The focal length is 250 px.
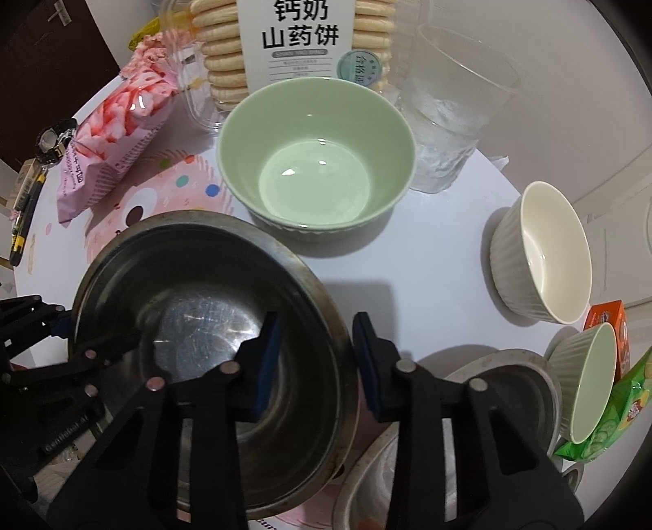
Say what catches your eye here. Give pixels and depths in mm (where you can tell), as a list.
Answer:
- small ribbed bowl (590, 383)
- white ribbed bowl (542, 253)
- empty green bowl (316, 159): 190 mm
- green snack packet (611, 420)
- worn steel bowl (203, 321): 156 mm

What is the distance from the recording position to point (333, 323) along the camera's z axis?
107 millimetres

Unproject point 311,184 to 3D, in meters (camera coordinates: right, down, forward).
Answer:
(-0.003, -0.054, 0.185)

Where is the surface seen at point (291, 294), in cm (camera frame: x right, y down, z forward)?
(-1.1, 1.8, 11.9)

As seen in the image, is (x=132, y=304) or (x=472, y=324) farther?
(x=472, y=324)

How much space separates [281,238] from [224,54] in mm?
157

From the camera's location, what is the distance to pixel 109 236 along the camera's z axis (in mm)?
171

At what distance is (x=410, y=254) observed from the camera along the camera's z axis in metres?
0.17

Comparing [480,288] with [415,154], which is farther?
[480,288]

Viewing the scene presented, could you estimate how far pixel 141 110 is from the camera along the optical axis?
0.12m

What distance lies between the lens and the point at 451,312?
16.1 centimetres

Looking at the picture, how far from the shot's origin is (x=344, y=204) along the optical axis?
18.1cm

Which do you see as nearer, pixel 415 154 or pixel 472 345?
pixel 415 154

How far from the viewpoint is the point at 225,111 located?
0.659 feet

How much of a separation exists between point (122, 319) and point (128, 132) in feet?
0.44

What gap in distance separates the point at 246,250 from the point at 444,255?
14.2 cm

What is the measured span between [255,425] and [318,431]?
0.185 feet

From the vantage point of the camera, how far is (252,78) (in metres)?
0.15
